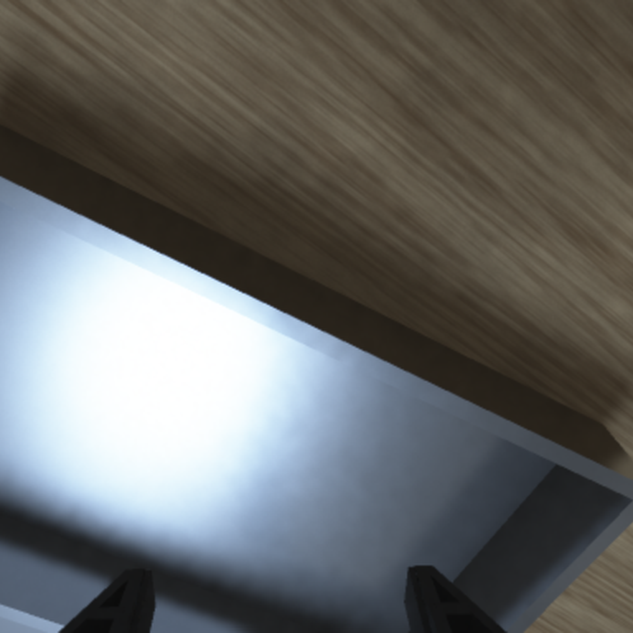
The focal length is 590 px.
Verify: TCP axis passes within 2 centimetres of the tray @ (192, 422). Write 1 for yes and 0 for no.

0

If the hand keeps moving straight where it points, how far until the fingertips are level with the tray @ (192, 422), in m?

Around 0.116 metres

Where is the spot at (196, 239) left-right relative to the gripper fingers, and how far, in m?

Left 0.029 metres

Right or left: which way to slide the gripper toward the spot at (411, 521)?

Right

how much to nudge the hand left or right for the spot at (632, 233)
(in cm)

Right 13.7 centimetres

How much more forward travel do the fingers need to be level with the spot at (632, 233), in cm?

Around 11.6 centimetres

